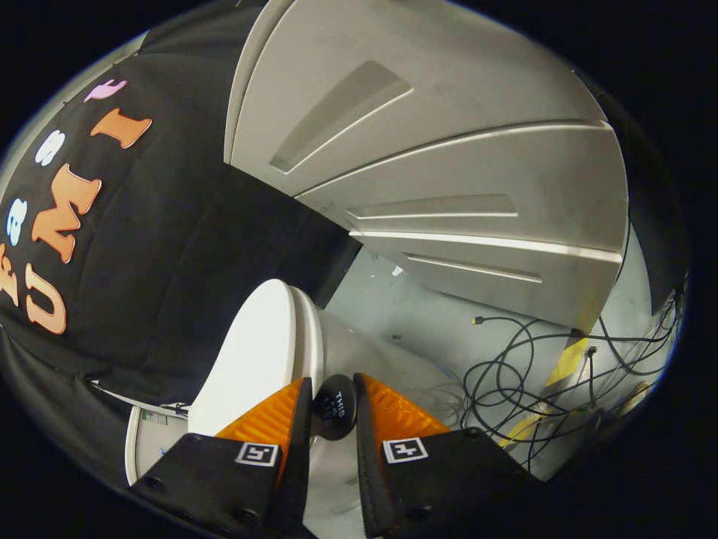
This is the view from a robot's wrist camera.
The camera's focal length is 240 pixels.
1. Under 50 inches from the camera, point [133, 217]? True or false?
true
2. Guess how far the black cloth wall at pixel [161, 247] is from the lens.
25.9 inches
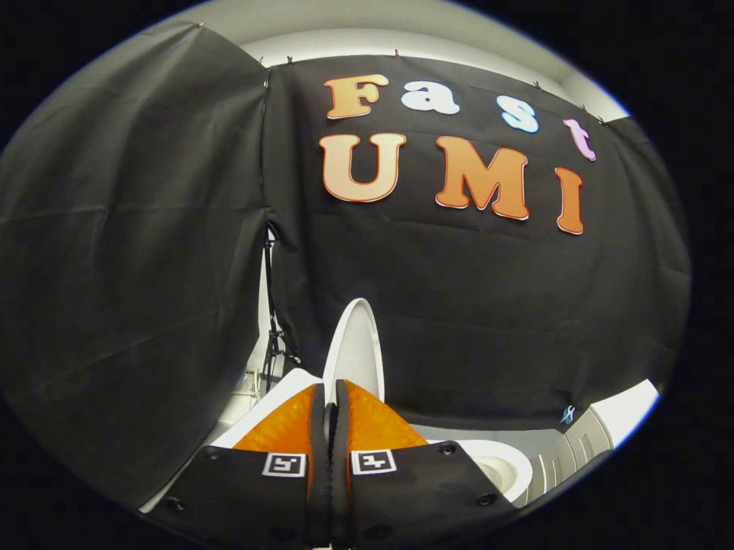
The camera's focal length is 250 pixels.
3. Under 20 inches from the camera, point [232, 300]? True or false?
false
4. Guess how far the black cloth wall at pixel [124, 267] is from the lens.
17.4 inches
